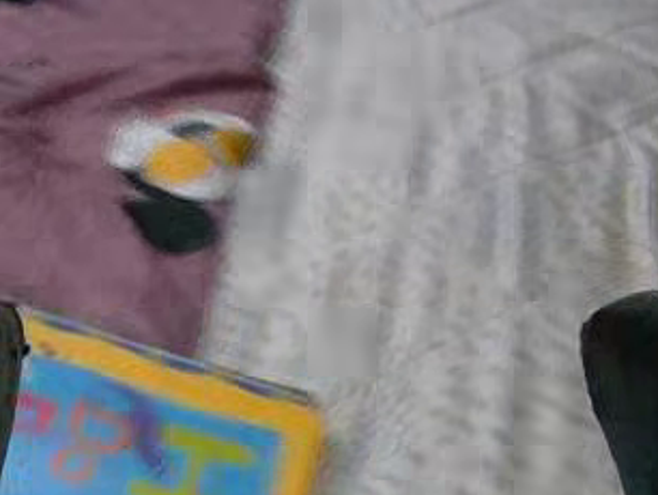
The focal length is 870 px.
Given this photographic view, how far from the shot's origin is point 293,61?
0.663 metres

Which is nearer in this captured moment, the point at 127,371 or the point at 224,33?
the point at 127,371

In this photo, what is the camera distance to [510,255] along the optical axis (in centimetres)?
50.4

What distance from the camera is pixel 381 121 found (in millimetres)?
606

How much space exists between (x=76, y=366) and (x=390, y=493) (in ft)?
0.476

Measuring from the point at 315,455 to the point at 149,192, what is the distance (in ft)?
0.643

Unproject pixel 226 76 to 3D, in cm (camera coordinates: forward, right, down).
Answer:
(59.2, -6.9, -11.5)

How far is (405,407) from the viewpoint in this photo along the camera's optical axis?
0.414m

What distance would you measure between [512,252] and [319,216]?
112mm

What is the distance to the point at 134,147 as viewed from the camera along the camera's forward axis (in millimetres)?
523

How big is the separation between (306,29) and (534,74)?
0.178m

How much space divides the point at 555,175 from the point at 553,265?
0.299ft

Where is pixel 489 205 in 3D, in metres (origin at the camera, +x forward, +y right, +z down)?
(0.539, 0.095, -0.025)

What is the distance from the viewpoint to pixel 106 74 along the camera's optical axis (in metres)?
0.576

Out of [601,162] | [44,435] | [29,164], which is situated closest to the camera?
[44,435]

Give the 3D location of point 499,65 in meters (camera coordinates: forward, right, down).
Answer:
(0.677, 0.126, -0.135)

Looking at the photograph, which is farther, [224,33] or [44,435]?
[224,33]

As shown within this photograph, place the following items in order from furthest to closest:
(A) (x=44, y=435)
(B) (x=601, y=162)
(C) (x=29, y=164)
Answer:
(B) (x=601, y=162)
(C) (x=29, y=164)
(A) (x=44, y=435)

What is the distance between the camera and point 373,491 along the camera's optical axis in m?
0.378

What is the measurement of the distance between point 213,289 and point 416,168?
167 mm

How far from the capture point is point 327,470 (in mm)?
385

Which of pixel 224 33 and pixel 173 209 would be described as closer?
pixel 173 209

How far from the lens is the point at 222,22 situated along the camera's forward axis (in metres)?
0.650
